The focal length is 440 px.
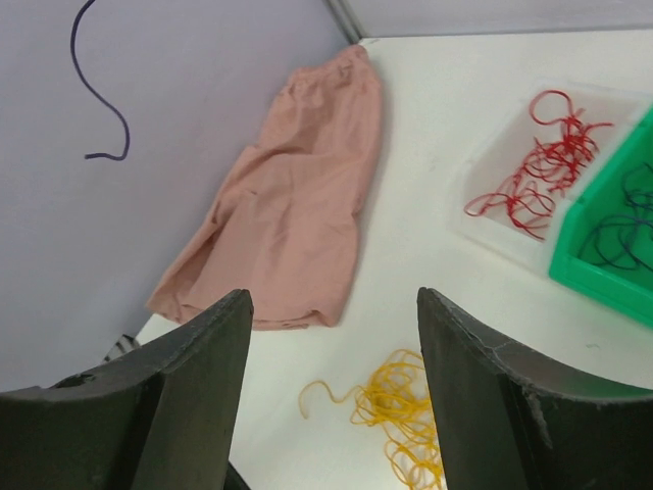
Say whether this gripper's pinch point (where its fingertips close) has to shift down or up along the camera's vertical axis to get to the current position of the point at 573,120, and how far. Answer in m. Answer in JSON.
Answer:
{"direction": "up", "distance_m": 0.139}

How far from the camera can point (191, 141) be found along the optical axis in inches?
29.71

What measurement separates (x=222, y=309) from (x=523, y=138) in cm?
44.7

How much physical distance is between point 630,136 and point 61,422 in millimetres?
453

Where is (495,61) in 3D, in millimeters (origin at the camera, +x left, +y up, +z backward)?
(-245, 265, -630)

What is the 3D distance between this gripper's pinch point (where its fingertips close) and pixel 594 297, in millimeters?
315

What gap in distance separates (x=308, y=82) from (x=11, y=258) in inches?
21.20

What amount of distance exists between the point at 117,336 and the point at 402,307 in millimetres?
535

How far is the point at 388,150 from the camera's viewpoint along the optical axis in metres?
0.653

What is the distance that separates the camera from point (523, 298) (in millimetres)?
431

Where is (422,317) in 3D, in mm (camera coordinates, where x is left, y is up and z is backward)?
(-31, -23, -139)

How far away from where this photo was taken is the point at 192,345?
0.095 metres

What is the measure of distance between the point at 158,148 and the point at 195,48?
6.76 inches

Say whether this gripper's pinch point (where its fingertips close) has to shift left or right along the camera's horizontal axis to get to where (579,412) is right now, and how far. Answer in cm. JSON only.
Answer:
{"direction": "right", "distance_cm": 2.7}

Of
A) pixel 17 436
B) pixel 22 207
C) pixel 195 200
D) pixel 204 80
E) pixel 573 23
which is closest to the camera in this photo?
pixel 17 436

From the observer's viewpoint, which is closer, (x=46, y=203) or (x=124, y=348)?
(x=46, y=203)

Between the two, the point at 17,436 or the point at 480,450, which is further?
the point at 480,450

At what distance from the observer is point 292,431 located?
494mm

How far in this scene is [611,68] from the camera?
51.6 cm

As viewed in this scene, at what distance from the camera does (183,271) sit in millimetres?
716

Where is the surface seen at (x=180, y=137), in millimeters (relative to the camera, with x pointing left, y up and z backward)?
(244, 180, -740)

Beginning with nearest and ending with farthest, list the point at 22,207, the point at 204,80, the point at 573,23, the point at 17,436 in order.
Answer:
the point at 17,436 < the point at 573,23 < the point at 22,207 < the point at 204,80

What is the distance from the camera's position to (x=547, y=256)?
395 mm

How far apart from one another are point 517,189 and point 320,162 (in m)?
0.308

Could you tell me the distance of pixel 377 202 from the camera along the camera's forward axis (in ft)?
2.005

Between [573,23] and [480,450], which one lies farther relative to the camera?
[573,23]

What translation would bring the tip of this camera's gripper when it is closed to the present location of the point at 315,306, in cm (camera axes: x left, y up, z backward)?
(1.5, -5.9, -39.4)
